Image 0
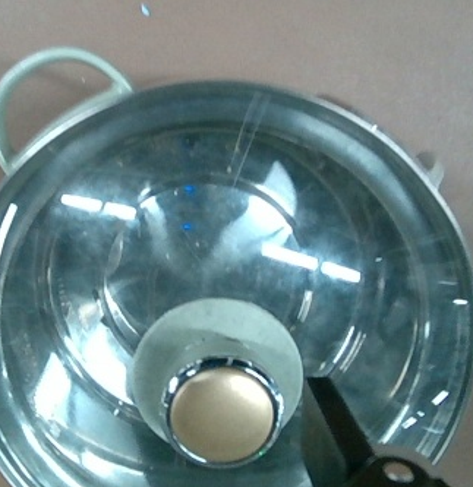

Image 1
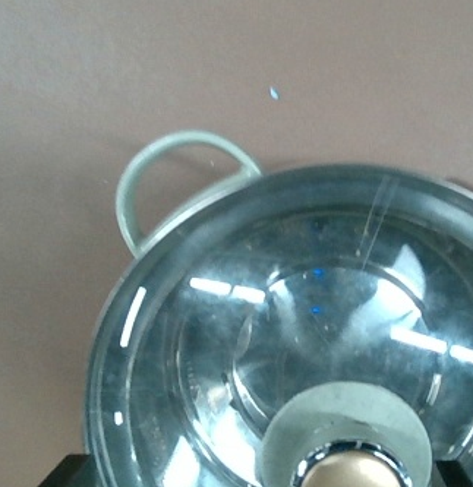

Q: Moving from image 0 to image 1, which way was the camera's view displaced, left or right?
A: Left.
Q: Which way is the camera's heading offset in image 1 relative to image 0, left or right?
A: Left.
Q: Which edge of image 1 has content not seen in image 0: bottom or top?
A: Top.
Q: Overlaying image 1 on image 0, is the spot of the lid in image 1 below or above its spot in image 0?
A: Below.
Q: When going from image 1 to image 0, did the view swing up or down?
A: Down.
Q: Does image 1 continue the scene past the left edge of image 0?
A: Yes.
